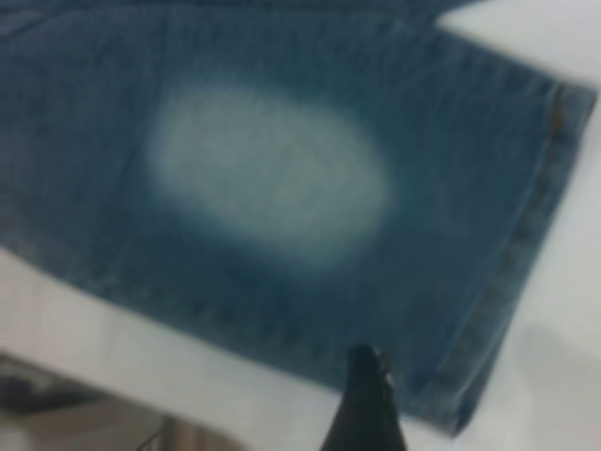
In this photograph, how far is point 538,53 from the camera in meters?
0.291

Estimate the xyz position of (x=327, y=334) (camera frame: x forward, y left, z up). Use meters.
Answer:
(0.320, -0.018, -0.059)

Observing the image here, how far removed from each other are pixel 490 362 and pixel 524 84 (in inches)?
5.52

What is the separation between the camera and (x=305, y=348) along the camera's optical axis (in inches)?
12.81

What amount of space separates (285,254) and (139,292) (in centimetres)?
11.3

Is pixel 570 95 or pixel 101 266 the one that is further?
pixel 101 266

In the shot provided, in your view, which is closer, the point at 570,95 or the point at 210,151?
the point at 570,95

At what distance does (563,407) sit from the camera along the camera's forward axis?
0.881 ft

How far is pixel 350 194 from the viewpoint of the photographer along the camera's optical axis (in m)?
0.324

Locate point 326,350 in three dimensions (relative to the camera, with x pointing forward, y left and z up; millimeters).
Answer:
(320, -17, -67)

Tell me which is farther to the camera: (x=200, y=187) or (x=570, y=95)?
(x=200, y=187)

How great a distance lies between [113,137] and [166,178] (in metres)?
0.057

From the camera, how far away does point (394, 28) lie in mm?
324

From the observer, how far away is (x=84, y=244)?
1.352 feet

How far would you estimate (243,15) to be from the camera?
14.42 inches

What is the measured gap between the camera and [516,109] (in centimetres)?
29.0

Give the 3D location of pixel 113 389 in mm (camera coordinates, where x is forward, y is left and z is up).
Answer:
(388, 123, -107)

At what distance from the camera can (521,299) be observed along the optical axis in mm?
281

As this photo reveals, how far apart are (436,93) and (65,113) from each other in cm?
27.6

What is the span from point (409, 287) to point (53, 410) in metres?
0.276

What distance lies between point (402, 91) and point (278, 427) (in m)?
0.203
